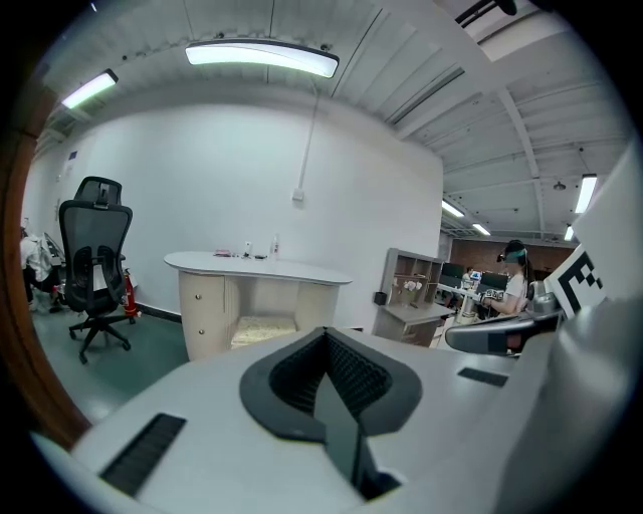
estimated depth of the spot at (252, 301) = 1.21 meters.
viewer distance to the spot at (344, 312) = 1.46 meters.
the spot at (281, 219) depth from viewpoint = 1.20 meters.
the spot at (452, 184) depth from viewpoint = 2.22 meters.
